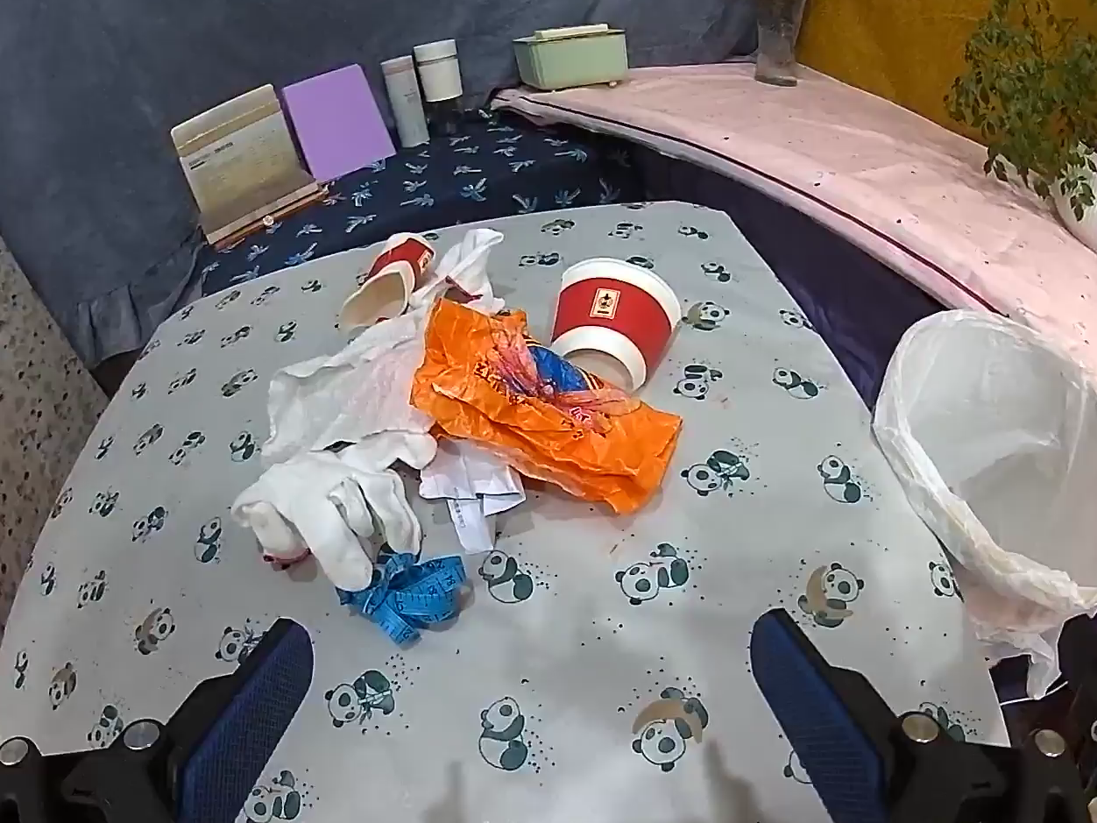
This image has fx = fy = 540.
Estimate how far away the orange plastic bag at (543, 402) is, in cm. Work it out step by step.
True span ≈ 14.4 cm
Endpoints: (424, 350), (671, 458)
Apparent span = √((671 − 424)² + (458 − 350)²) = 270 px
Distance = focal length × true span / apparent span = 540 × 14.4 / 270 = 28.8 cm
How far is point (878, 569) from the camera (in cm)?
22.6
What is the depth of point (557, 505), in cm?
28.7
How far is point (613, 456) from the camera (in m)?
0.27
